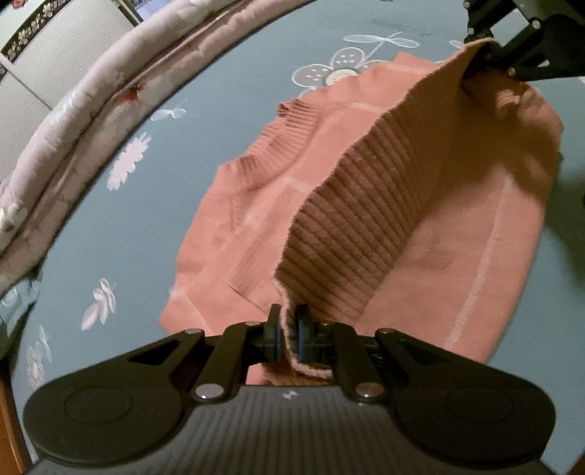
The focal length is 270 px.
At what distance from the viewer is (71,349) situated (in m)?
0.373

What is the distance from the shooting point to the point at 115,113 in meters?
0.482

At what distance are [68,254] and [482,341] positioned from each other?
2.397ft

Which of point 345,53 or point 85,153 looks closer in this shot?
point 345,53

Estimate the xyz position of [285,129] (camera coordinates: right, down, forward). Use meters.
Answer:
(-0.006, -0.152, 0.331)

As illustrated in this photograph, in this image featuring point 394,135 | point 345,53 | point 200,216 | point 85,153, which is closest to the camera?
point 394,135

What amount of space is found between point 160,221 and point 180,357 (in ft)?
1.174

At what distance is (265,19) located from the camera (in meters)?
0.526

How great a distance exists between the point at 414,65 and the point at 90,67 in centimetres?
70.6

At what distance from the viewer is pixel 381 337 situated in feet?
0.294

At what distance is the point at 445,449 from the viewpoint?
0.117 ft

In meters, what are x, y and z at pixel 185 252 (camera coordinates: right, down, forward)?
(-0.128, 0.005, 0.322)

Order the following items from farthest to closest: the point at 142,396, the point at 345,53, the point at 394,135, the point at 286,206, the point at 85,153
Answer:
the point at 85,153 > the point at 345,53 > the point at 286,206 > the point at 394,135 > the point at 142,396

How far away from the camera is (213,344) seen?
0.092 meters

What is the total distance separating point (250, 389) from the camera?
6.2cm

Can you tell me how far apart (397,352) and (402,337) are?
1.3 centimetres

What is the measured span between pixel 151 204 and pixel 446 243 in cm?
41.8

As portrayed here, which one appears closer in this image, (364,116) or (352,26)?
(364,116)

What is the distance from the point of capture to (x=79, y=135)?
1.503 ft

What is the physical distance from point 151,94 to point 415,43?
0.566m

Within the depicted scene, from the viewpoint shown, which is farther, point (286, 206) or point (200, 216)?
point (200, 216)

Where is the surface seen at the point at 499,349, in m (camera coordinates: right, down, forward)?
(0.184, 0.089, 0.177)

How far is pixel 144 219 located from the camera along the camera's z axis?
0.401 m
